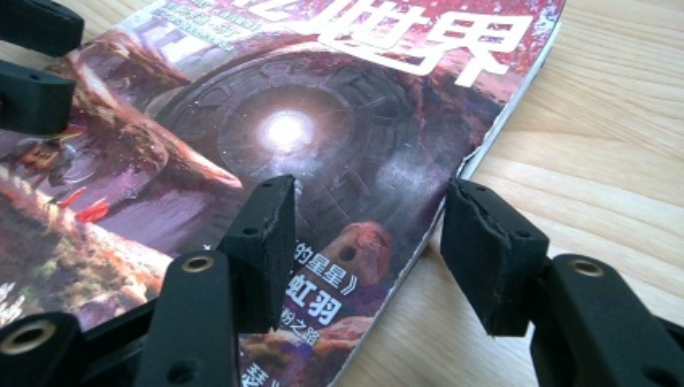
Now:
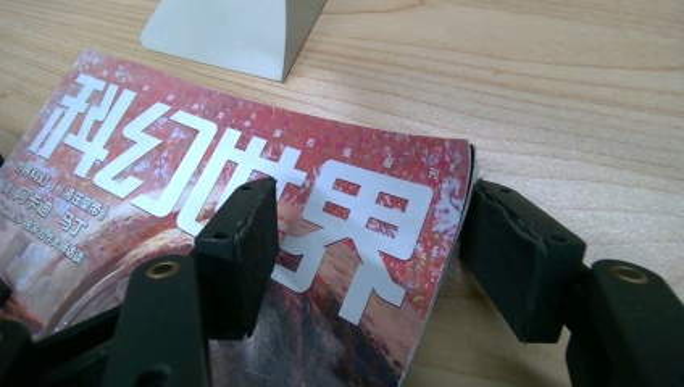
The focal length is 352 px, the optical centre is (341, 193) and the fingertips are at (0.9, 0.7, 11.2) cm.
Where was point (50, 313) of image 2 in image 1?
[199, 76]
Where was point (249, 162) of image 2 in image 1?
[381, 13]
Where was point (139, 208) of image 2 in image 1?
[287, 28]
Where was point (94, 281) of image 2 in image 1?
[241, 62]
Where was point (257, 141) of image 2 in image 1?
[389, 3]
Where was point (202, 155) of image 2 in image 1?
[342, 7]
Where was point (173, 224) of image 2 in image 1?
[314, 39]
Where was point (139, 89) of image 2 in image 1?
out of view
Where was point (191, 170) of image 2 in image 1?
[332, 14]
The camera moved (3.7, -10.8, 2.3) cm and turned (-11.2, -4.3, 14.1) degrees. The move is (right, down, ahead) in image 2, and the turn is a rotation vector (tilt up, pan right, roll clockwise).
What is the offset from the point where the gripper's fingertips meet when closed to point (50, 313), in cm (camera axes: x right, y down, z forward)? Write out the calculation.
Same point in image 1: (199, 76)
Lens distortion: small
Corrected for the turn = (199, 76) rotated by (11.2, 4.3, -14.1) degrees = (185, 37)
Parallax in y = 37 − 313 = -276 px
Pixels from centre = 37 − 193 = -156 px
Depth = (focal length × move down − pixels from centre × move ahead) / parallax = (352 × (-10.8) − (-156) × 2.3) / (-276) = (-3801.6 − (-358.8)) / (-276) = -3442.8 / (-276) = 12.5 cm
Right of the camera = (x − centre x) × depth / focal length = (50 − 341) × 12.5 / 352 = -10.3 cm
Down from the camera = (y − centre y) × depth / focal length = (313 − 193) × 12.5 / 352 = 4.3 cm
Offset = (right, down, depth) − fingertips = (-10.3, 4.3, 12.5) − (0.9, 0.7, 11.2) = (-11.2, 3.6, 1.3) cm
Between the fingers? no
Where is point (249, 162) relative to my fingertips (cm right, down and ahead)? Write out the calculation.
Same point in image 1: (381, 13)
Lens distortion: small
Corrected for the turn = (381, 13) rotated by (11.2, 4.3, -14.1) degrees = (354, -95)
Parallax in y = -95 − 162 = -257 px
Pixels from centre = -95 − 193 = -288 px
Depth = (focal length × move down − pixels from centre × move ahead) / parallax = (352 × (-10.8) − (-288) × 2.3) / (-257) = (-3801.6 − (-662.4)) / (-257) = -3139.2 / (-257) = 12.2 cm
Right of the camera = (x − centre x) × depth / focal length = (249 − 341) × 12.2 / 352 = -3.2 cm
Down from the camera = (y − centre y) × depth / focal length = (162 − 193) × 12.2 / 352 = -1.1 cm
Offset = (right, down, depth) − fingertips = (-3.2, -1.1, 12.2) − (0.9, 0.7, 11.2) = (-4.1, -1.8, 1.0) cm
Between the fingers? maybe
